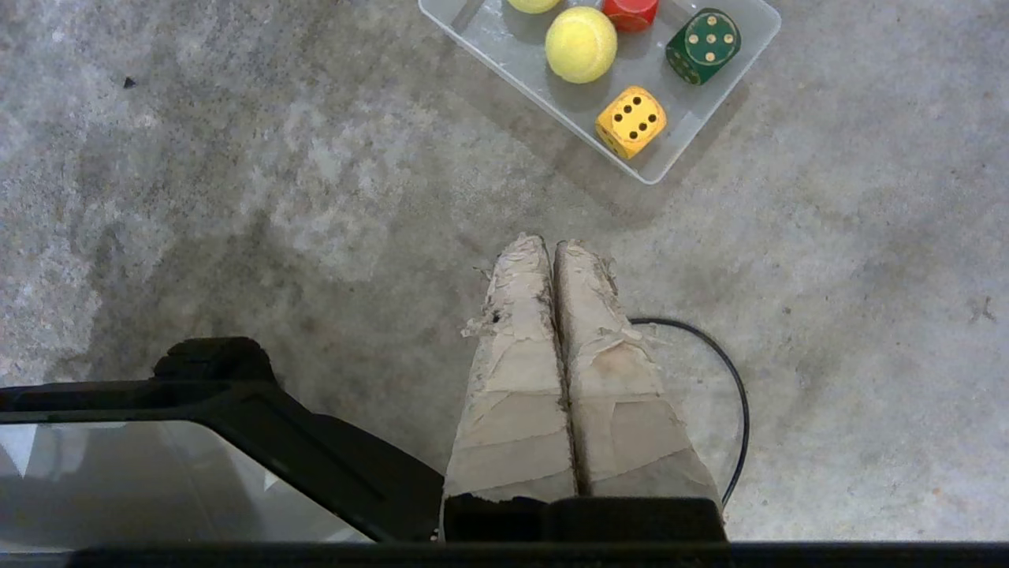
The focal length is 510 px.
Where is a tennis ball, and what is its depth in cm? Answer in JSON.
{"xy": [580, 44], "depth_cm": 44.8}
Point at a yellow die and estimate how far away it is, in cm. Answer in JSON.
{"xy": [631, 121], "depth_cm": 45.9}
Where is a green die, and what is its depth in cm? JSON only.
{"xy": [704, 46], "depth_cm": 44.7}
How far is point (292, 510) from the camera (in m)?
0.32
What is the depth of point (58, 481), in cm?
32.4
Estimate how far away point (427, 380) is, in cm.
55.7
